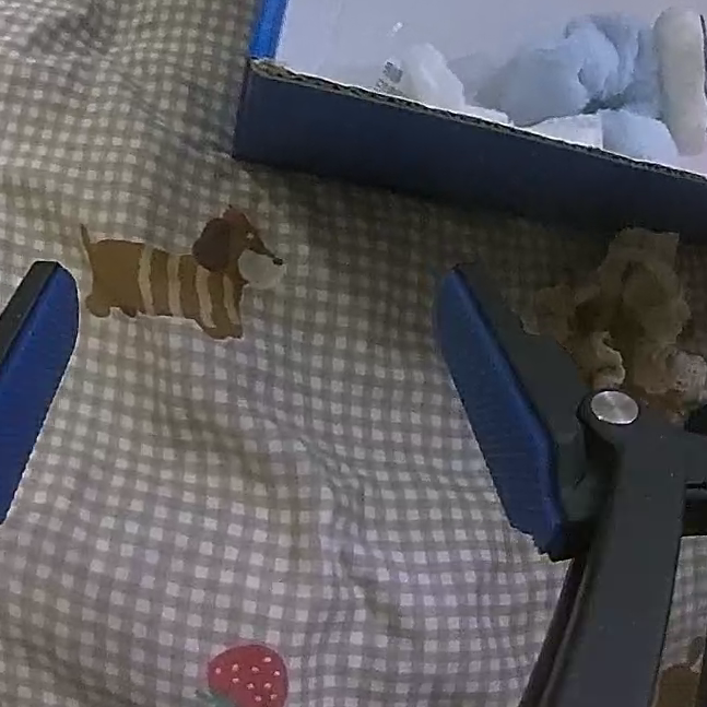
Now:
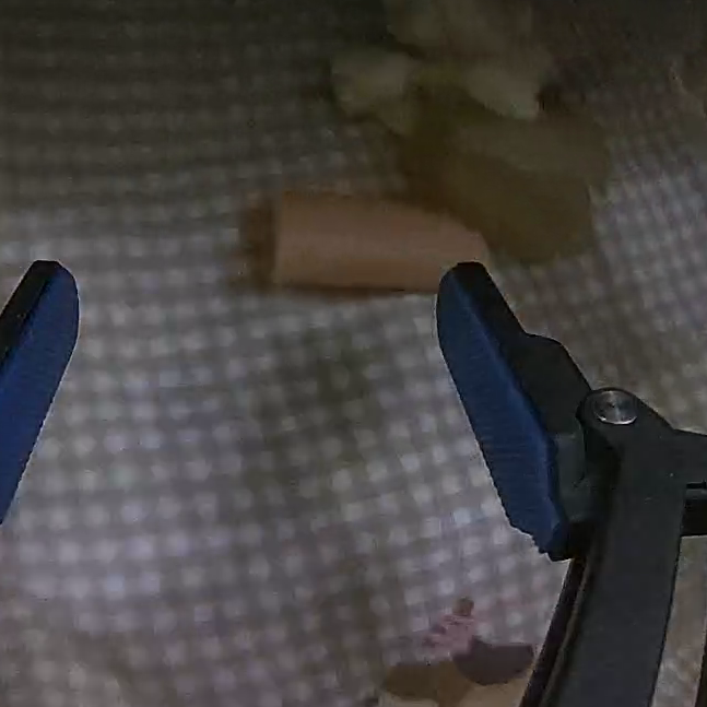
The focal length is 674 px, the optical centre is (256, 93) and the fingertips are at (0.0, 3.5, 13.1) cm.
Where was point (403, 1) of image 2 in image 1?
[618, 261]
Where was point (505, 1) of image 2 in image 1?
[676, 270]
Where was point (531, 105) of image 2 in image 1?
[673, 341]
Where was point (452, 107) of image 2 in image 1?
[628, 334]
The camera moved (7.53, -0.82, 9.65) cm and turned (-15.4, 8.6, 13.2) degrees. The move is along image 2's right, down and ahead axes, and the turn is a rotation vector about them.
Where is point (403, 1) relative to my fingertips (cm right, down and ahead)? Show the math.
In image 1: (618, 261)
Lens distortion: too large to triangulate
Estimated depth ≈ 15.8 cm
Right of the camera = (x - centre x) · depth / focal length = (403 - 256) · 15.8 / 674 = 3.4 cm
Down from the camera = (y - centre y) · depth / focal length = (1 - 93) · 15.8 / 674 = -2.2 cm
From the fingertips = (right, down, depth) - fingertips = (3.4, -2.2, 15.8) - (0.0, 3.5, 13.1) = (3.4, -5.7, 2.7) cm
Would the fingertips close on that exact spot? no
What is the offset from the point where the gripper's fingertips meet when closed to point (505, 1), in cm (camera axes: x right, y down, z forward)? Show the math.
In image 1: (676, 270)
Lens distortion: too large to triangulate
Estimated depth ≈ 17.0 cm
Right of the camera ≈ 6.6 cm
Down from the camera ≈ -2.4 cm
From the fingertips = (right, down, depth) - fingertips = (6.6, -2.4, 17.0) - (0.0, 3.5, 13.1) = (6.6, -5.9, 3.9) cm
Would the fingertips close on that exact spot? no
